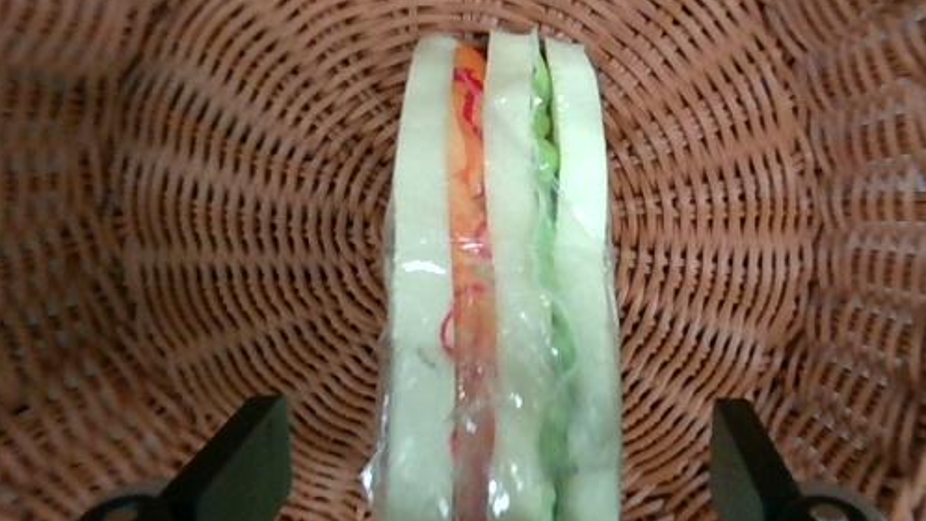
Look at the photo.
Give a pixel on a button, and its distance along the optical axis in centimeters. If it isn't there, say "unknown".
unknown
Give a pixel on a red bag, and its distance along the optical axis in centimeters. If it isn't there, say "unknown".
unknown
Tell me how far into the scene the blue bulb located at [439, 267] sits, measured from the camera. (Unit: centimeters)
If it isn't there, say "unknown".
unknown
Check the wrist cam and decide if the hand goes up or down to aim at the sandwich located at [497, 337]. If it isn't there, say "unknown".
Head up to aim at the sandwich located at [497, 337].
Give the pixel coordinates of the basket. If it isn't there, say "unknown".
[833, 93]
